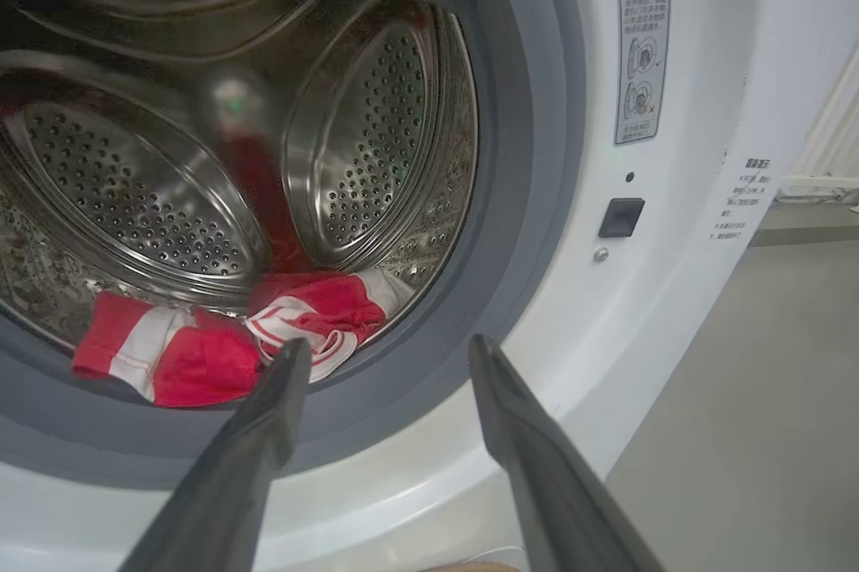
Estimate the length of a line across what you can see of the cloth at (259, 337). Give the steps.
Real span: about 19.6 cm
Edges: (74, 356), (381, 326)
Span in pixels = sqrt((381 - 74)^2 + (356 - 326)^2) = 308 px
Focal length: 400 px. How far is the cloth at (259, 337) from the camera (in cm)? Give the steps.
Depth = focal length * real span / span in pixels = 400 * 19.6 / 308 = 25.5 cm
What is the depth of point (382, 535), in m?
0.295
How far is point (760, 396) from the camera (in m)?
0.751
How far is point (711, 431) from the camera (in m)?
0.675
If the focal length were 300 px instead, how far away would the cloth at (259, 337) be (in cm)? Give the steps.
Depth = focal length * real span / span in pixels = 300 * 19.6 / 308 = 19.1 cm
